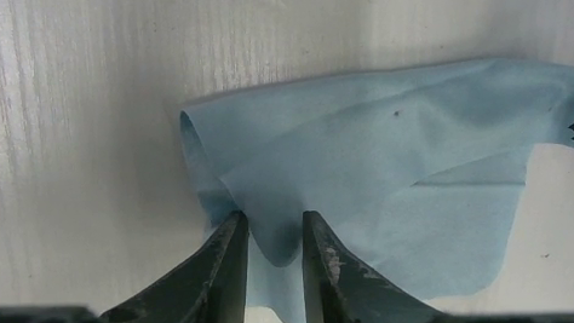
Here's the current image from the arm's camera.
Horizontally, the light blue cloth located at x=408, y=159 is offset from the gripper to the right.
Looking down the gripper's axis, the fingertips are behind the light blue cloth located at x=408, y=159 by 22 mm.
